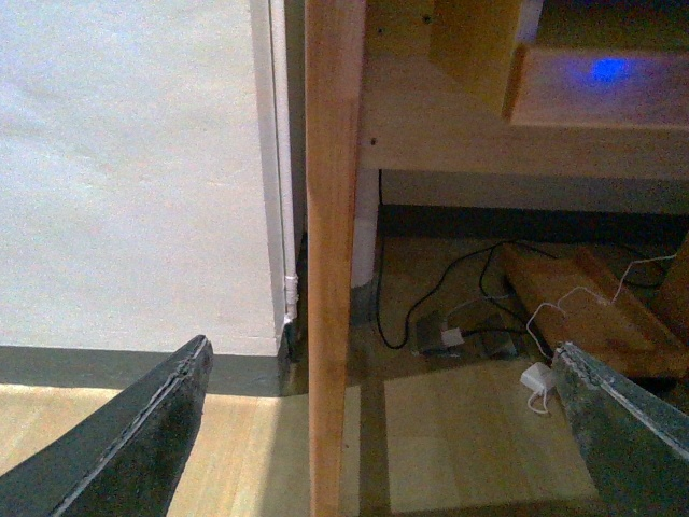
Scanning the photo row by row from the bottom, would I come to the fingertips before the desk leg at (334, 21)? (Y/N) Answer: Y
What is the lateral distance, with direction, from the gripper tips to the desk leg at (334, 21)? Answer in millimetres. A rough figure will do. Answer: 14 to the left
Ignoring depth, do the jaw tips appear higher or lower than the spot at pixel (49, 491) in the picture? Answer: higher
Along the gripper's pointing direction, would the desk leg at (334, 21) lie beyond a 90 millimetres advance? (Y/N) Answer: Y
